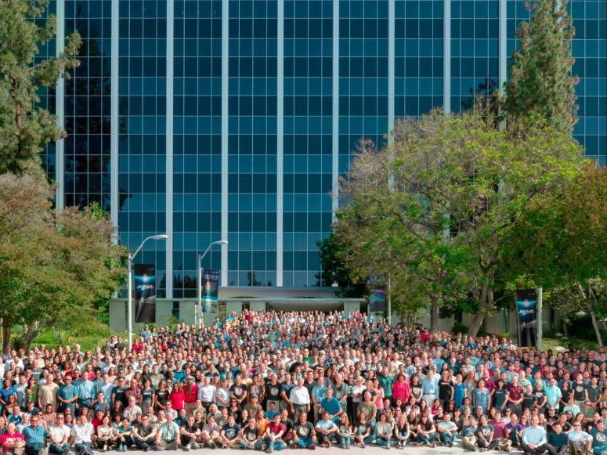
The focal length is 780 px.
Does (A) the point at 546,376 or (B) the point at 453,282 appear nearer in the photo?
(A) the point at 546,376

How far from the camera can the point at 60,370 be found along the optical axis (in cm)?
1958

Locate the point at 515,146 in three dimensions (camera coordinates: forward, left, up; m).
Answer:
(33.46, -9.14, 3.47)

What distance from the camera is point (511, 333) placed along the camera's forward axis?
51278mm

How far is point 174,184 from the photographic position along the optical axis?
65295mm

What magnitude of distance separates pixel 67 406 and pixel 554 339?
37.9m

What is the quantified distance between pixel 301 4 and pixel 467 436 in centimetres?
5474

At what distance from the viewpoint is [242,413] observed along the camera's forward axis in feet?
57.8

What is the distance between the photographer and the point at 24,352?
26.3 metres

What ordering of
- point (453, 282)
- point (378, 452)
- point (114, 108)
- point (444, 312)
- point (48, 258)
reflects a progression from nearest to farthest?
point (378, 452) < point (48, 258) < point (453, 282) < point (444, 312) < point (114, 108)

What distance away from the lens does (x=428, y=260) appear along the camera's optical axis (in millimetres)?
33199

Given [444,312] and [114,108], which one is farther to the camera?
[114,108]

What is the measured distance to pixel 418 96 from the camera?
65.4 metres

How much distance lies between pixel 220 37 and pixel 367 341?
42373 millimetres

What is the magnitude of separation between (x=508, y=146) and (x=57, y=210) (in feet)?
64.0

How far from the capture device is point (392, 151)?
36.9 metres

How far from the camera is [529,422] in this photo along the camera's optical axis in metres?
16.9

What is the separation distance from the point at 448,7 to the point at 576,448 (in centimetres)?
5501

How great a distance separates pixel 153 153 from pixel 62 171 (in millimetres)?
7778

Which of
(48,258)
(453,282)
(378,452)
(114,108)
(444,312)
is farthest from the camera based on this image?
(114,108)

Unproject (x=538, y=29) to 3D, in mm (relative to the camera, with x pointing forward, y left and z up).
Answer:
(44737, -13515, 11395)

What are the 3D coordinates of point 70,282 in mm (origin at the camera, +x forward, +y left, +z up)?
(27512, 8227, -1940)

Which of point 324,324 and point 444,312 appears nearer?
point 324,324
